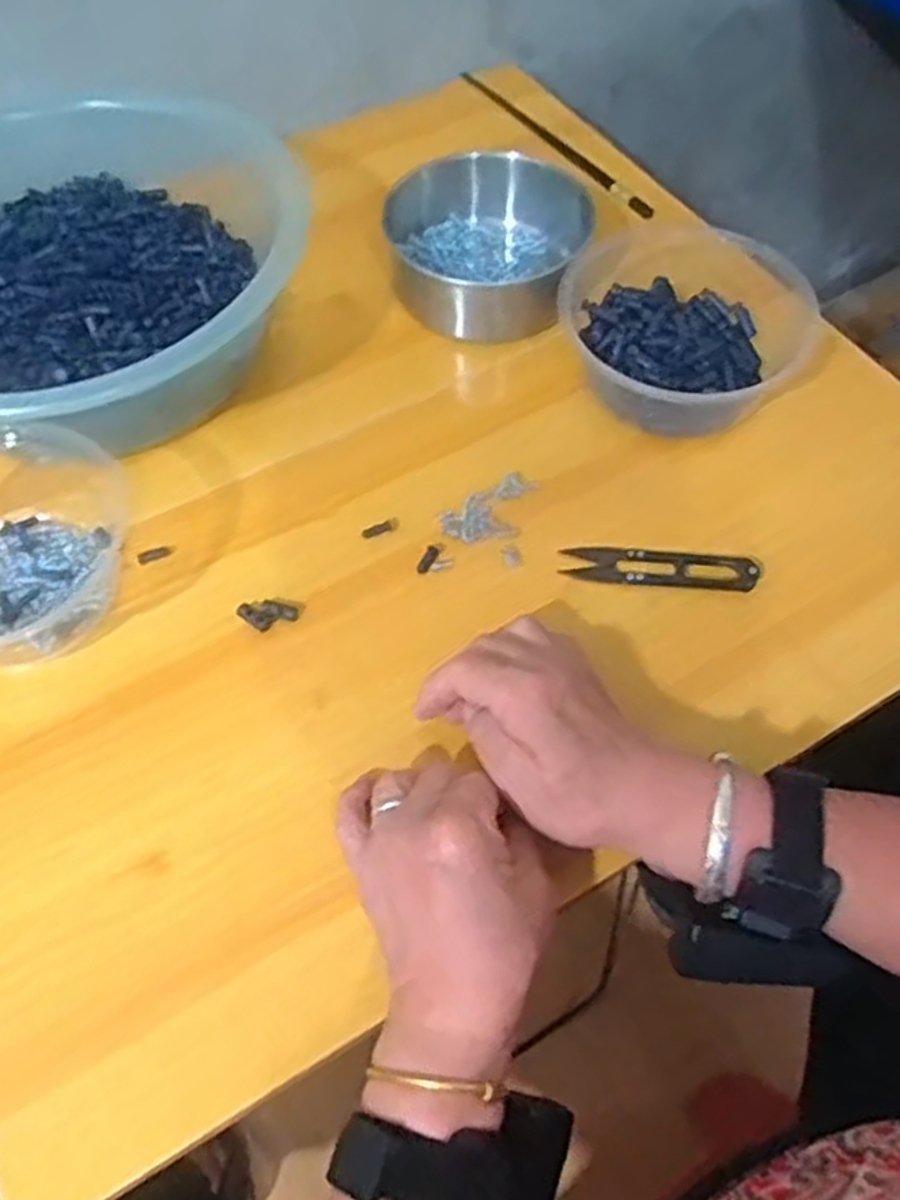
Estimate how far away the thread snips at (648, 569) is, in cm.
48.0
